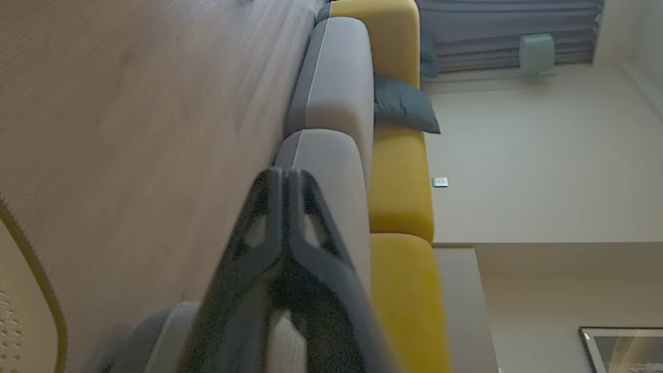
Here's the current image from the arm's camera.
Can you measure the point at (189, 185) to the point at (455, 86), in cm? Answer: My estimate is 287 cm.
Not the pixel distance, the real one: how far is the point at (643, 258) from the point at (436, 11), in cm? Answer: Best guess: 203 cm.
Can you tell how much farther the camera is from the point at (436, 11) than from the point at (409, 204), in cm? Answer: 116 cm more distance.
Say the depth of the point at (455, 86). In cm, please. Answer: 364 cm from the camera.
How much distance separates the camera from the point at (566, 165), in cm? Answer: It's about 288 cm away.
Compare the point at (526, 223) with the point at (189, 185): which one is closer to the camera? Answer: The point at (189, 185) is closest.
